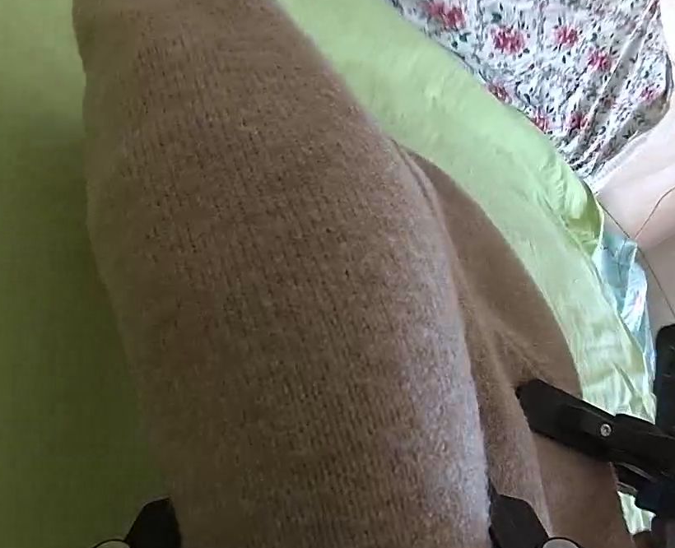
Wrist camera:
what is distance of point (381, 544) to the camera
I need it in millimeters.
Looks like 69 mm.
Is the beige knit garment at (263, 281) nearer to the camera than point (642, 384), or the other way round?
The beige knit garment at (263, 281) is nearer.
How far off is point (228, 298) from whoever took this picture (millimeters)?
Its depth is about 81 mm.
